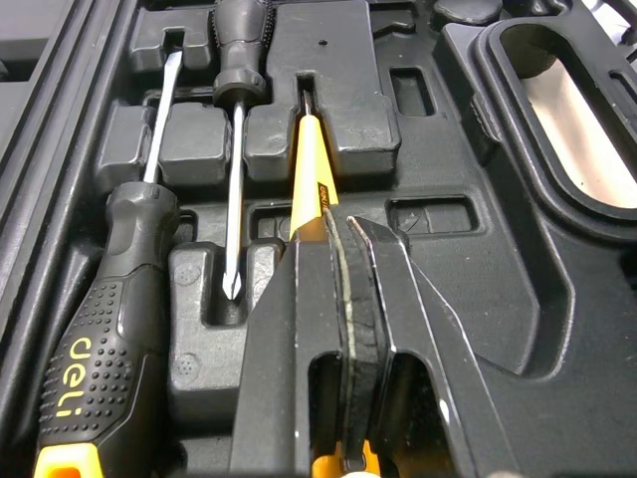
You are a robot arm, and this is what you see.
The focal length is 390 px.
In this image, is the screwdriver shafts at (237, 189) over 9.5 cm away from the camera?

yes

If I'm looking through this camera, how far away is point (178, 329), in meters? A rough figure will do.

I'd estimate 0.10 m.

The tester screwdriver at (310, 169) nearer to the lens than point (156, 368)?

no

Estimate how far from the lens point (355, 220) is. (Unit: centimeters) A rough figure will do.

Roughly 9 cm from the viewpoint.

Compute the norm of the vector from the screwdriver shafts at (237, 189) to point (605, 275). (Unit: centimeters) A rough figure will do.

They're about 11 cm apart.

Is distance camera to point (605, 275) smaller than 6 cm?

no

